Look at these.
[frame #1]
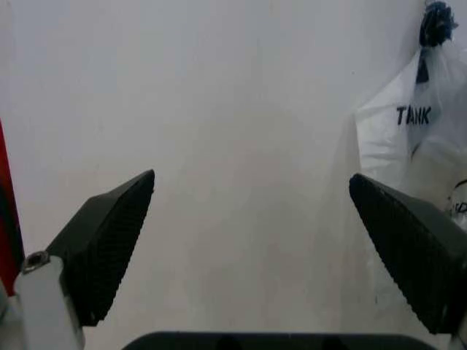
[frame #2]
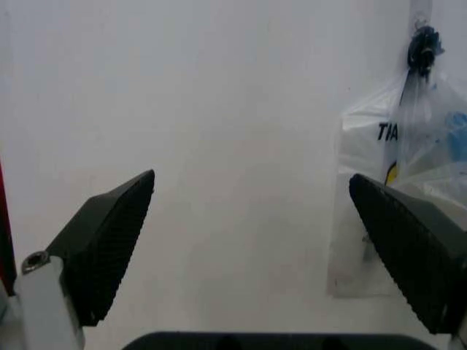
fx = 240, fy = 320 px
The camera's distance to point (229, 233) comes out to 485 millimeters.
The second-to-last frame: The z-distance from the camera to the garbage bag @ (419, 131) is 459 millimeters.
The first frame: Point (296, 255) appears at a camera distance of 500 millimeters.
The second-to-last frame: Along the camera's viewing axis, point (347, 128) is 457 millimeters out.
